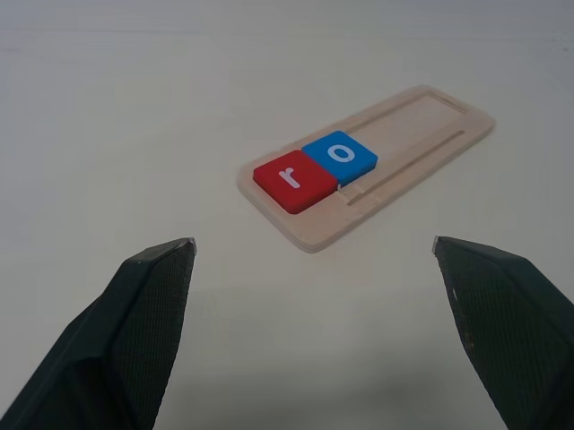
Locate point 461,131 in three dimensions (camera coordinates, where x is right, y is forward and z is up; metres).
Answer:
(0.120, 0.242, 0.059)

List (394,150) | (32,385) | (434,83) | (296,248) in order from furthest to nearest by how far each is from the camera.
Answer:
(434,83) > (394,150) > (296,248) > (32,385)

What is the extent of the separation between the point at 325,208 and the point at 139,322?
4.96 inches

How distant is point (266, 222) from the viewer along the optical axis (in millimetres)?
178

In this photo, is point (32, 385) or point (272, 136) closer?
point (32, 385)

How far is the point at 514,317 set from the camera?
0.069 m

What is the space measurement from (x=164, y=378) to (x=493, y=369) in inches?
2.82

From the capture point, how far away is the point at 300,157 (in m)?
0.196

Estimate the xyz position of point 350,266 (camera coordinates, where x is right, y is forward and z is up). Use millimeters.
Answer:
(29, 164, -23)

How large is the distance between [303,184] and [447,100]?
0.157 meters

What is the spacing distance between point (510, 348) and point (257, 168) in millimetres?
143

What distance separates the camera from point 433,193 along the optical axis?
0.201 m

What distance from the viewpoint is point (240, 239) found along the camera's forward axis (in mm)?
170

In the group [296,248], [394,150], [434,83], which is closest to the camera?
[296,248]

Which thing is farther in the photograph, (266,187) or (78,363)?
(266,187)

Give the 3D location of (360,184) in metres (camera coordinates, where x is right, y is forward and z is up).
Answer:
(0.040, 0.196, 0.018)

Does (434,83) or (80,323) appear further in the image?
(434,83)

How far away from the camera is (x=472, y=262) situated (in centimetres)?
8.4

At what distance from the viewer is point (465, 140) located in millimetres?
234

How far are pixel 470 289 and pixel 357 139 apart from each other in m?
0.158

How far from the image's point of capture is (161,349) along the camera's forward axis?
0.250 ft

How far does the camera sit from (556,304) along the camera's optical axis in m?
0.064

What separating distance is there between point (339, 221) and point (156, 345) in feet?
0.390
